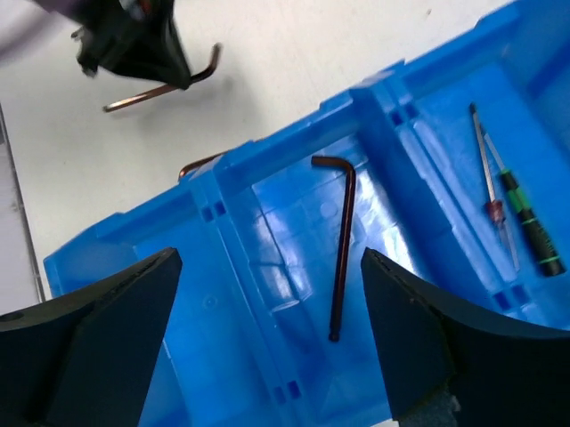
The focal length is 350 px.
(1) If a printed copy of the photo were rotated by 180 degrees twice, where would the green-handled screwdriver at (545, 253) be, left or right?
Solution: Right
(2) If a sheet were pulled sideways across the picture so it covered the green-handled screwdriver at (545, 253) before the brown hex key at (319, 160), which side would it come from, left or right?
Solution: Right
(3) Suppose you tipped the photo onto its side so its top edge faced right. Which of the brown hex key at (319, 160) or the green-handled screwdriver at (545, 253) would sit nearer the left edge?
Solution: The green-handled screwdriver
